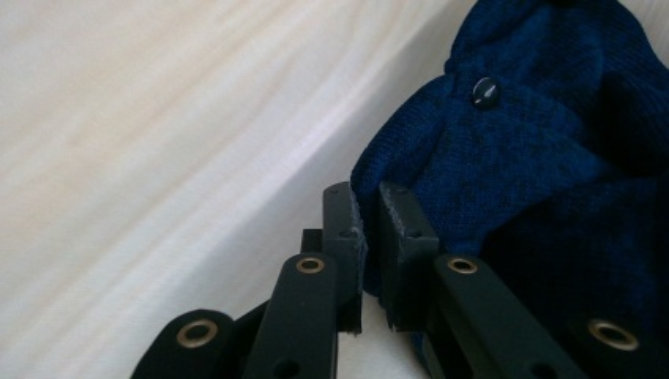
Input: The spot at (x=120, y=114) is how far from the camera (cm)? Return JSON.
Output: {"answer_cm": 16.8}
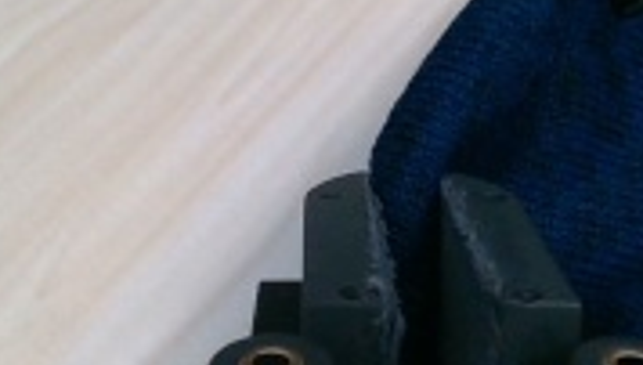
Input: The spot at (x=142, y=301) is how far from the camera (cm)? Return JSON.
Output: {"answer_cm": 26.8}
